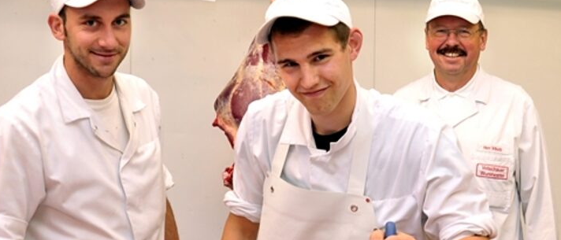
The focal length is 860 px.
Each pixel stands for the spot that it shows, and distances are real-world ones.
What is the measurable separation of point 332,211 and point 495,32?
8.42 feet

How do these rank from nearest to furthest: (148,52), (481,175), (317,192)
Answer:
(317,192)
(481,175)
(148,52)

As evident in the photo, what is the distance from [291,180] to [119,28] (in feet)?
2.24

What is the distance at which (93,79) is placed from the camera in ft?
8.35

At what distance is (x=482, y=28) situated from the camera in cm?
368

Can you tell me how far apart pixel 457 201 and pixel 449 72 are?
1.54 m

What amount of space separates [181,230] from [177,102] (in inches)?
24.9

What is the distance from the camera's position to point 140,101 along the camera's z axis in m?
2.76

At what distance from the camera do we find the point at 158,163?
8.90 feet

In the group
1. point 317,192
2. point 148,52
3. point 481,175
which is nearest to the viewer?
point 317,192

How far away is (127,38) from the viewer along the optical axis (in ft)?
8.49

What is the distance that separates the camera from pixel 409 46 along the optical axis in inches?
176

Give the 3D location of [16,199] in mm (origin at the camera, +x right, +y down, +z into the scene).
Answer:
(-689, 211, 2373)

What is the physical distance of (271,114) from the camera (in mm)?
2416

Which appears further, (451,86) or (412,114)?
(451,86)

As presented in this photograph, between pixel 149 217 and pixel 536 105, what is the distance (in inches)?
106

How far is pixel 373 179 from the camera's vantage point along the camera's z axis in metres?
2.29

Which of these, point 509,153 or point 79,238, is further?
point 509,153

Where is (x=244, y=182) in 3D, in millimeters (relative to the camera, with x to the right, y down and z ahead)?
(-101, 180, 2517)

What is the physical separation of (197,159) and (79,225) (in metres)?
1.87

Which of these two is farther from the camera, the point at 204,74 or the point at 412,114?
the point at 204,74

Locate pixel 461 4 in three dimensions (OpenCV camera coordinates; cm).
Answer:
(76, -49, 358)

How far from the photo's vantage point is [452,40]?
3.62 meters
